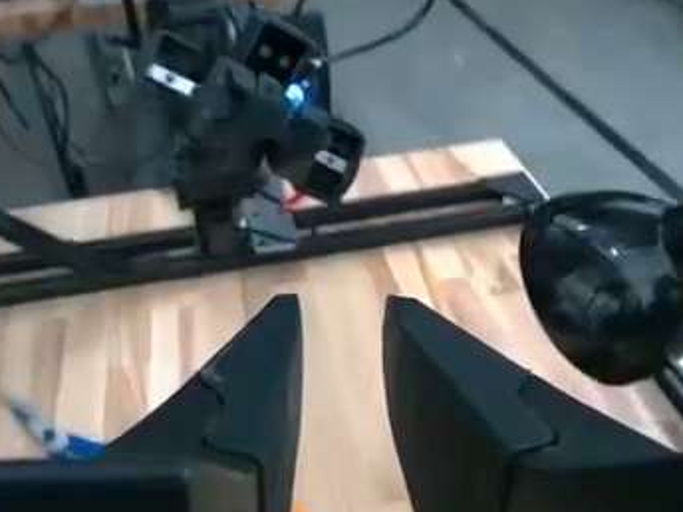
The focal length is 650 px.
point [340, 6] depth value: 3.711 meters
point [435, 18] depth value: 3.544 meters
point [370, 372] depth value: 0.618 meters
